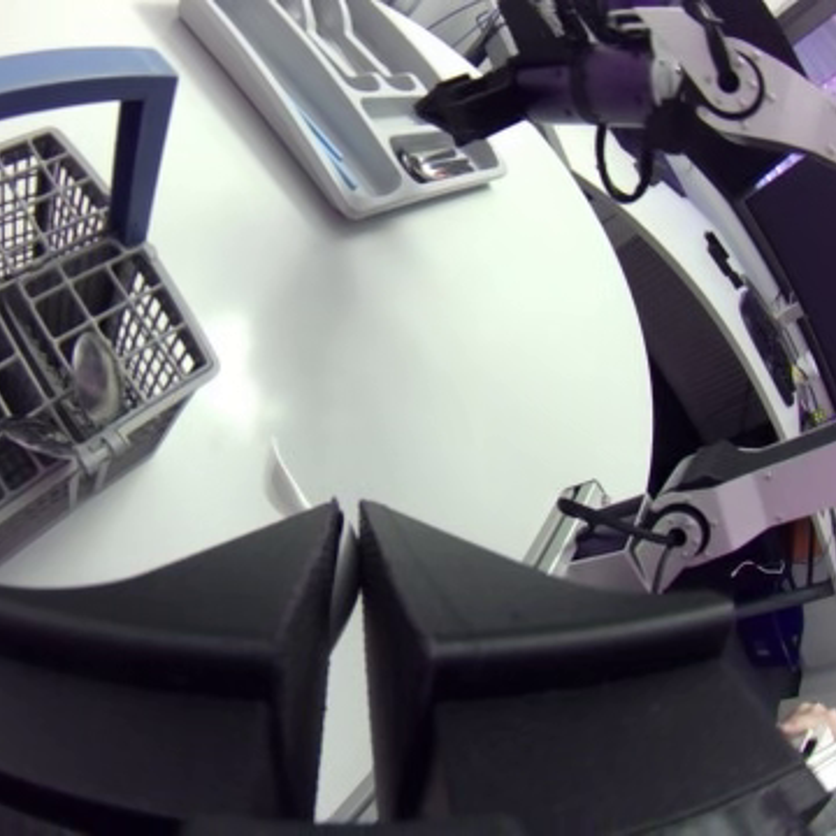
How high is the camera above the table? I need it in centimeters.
29.9
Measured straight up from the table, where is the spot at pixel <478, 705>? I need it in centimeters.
26.3
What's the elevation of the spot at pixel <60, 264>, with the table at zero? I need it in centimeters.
12.4
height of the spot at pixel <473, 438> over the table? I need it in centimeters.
0.0
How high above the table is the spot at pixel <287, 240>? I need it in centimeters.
0.0
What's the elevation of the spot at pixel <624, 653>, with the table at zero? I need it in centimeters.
27.2
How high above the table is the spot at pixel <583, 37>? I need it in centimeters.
24.9
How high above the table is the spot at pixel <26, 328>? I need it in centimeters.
11.4
